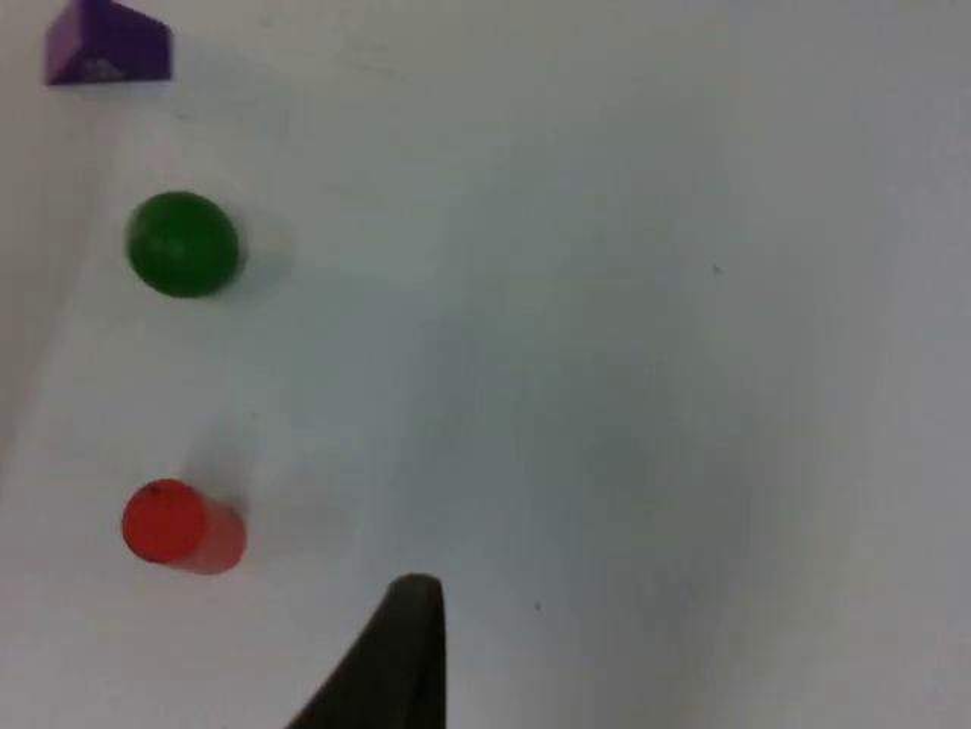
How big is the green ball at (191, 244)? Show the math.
Real size ≈ 4.3 cm
Edge pixels: (128, 244), (238, 244)
Size in pixels = 238 - 128 = 110 px
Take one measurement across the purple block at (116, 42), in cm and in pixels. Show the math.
Real size ≈ 5.4 cm
Edge pixels: (47, 42), (170, 42)
Size in pixels = 170 - 47 = 123 px
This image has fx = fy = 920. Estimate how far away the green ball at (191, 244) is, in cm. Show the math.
Distance from the camera = focal length · real size / size in pixels = 920 · 4.3 / 110 = 36.0 cm
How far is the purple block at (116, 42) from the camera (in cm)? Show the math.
Distance from the camera = focal length · real size / size in pixels = 920 · 5.4 / 123 = 40.4 cm
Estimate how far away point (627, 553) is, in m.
0.383
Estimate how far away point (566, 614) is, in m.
0.375
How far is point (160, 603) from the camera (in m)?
0.370
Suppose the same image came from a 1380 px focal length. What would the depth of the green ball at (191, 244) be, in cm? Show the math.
Distance from the camera = focal length · real size / size in pixels = 1380 · 4.3 / 110 = 53.9 cm
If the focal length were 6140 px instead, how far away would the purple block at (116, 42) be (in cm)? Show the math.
Distance from the camera = focal length · real size / size in pixels = 6140 · 5.4 / 123 = 269.6 cm
